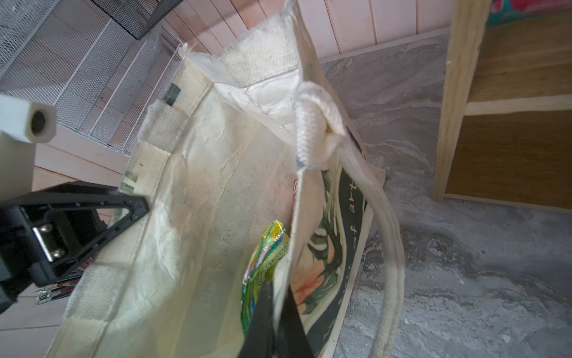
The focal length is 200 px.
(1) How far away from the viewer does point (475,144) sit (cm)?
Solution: 22.9 centimetres
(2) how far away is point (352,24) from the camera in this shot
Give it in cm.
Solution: 40.1 centimetres
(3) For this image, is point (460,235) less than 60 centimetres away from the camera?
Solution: yep
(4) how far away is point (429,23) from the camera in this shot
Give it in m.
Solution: 0.351 metres
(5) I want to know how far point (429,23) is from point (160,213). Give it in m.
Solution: 0.506 metres
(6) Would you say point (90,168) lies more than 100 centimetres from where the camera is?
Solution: nope
